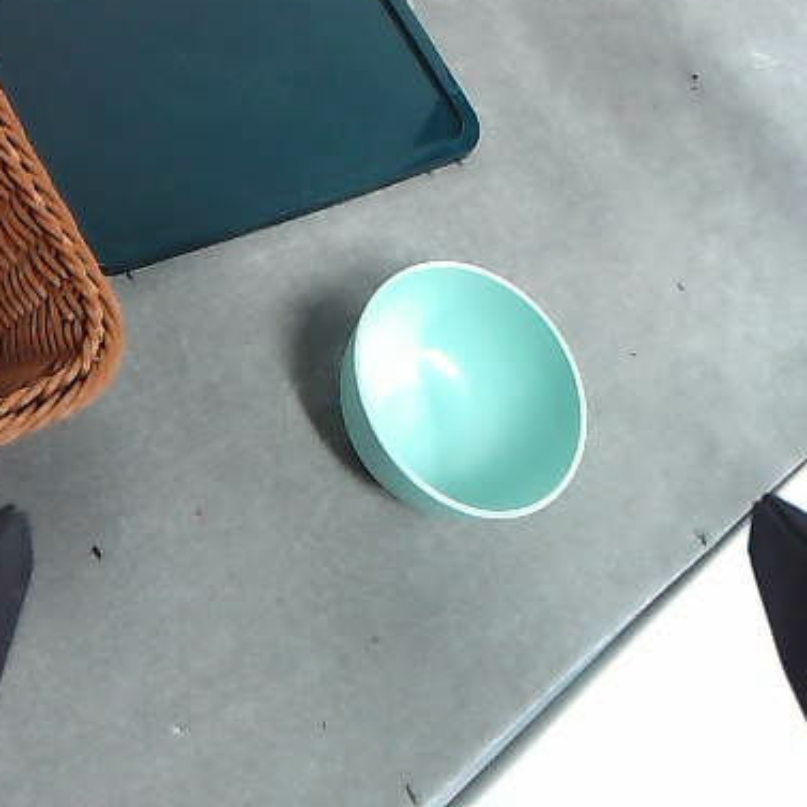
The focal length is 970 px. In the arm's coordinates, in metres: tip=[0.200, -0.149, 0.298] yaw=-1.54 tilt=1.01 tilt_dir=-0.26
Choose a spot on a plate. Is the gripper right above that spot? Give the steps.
Plate: at (198, 80)
Spot straight below the gripper: (58, 792)
Error right in the image ≈ 0.005 m
Error up in the image ≈ 0.321 m
Image right, in the arm's axes = (cos(yaw), sin(yaw)) = (cos(-1.54), sin(-1.54)) = (0.031, -1.000)
Image up, in the arm's axes = (-sin(yaw), cos(yaw)) = (1.000, 0.031)
Move = error right · image right + error up · image up = 0.005 · (0.031, -1.000) + 0.321 · (1.000, 0.031) = (0.321, 0.005) m
Target = tip + move = (0.200, -0.149) + (0.321, 0.005) = (0.521, -0.144) m
Length of the move = √(0.321² + 0.005²) = 0.321 m
Lined up (within 0.02 m)? 0.321 ≥ 0.02, so no
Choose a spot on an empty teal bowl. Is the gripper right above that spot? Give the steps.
Empty teal bowl: at (465, 390)
Spot straight below the gripper: (58, 792)
Error right in the image ≈ 0.161 m
Error up in the image ≈ 0.186 m
Image right, in the arm's axes = (cos(yaw), sin(yaw)) = (cos(-1.54), sin(-1.54)) = (0.031, -1.000)
Image up, in the arm's axes = (-sin(yaw), cos(yaw)) = (1.000, 0.031)
Move = error right · image right + error up · image up = 0.161 · (0.031, -1.000) + 0.186 · (1.000, 0.031) = (0.191, -0.155) m
Target = tip + move = (0.200, -0.149) + (0.191, -0.155) = (0.391, -0.304) m
Length of the move = √(0.191² + (-0.155)²) = 0.246 m
Lined up (within 0.02 m)? 0.246 ≥ 0.02, so no
